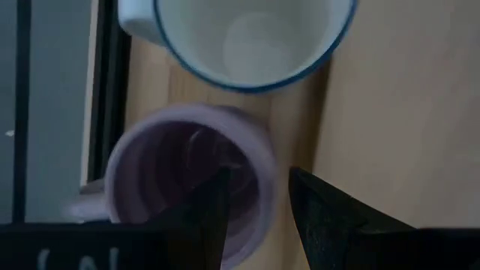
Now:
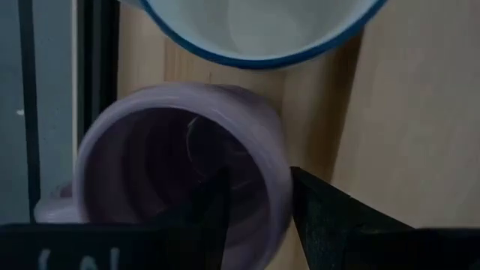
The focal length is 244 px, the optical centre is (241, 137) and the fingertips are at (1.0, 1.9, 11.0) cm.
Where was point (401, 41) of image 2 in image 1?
[362, 69]
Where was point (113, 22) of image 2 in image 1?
[125, 53]
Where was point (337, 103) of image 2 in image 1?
[315, 118]
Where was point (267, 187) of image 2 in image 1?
[259, 189]
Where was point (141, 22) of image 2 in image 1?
[149, 52]
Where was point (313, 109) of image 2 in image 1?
[296, 124]
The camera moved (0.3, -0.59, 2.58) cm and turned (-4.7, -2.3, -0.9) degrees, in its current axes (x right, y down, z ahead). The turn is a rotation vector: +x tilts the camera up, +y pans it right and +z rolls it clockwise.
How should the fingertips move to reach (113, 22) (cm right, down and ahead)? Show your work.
In image 1: (125, 53)
Lens distortion: small
Corrected for the turn = (125, 53) rotated by (4.7, 2.3, 0.9) degrees = (135, 30)
Disparity in x = 135 - 113 = 22 px
Pixels from centre = 135 - 241 = -106 px
Depth = (focal length · move right - pixels from centre · move ahead) / disparity = (244 · 0.3 - (-106) · 2.58) / 22 = (73.2 - (-273.48)) / 22 = 346.68 / 22 = 15.8 cm
Right of the camera ≈ -8.5 cm
Down from the camera ≈ -7.5 cm
From the fingertips = (right, down, depth) - fingertips = (-8.5, -7.5, 15.8) - (1.0, 1.9, 11.0) = (-9.5, -9.4, 4.8) cm
If I closed now, would that point be between the fingertips? no
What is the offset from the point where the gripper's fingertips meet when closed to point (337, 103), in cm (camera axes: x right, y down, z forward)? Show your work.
In image 1: (315, 118)
Lens distortion: small, but the parallax is too slight for a reliable depth
Estimated depth ≈ 13.7 cm
Right of the camera = (x - centre x) · depth / focal length = (337 - 241) · 13.7 / 244 = 5.4 cm
Down from the camera = (y - centre y) · depth / focal length = (103 - 137) · 13.7 / 244 = -1.9 cm
From the fingertips = (right, down, depth) - fingertips = (5.4, -1.9, 13.7) - (1.0, 1.9, 11.0) = (4.4, -3.8, 2.7) cm
If I closed now, would that point be between the fingertips? no
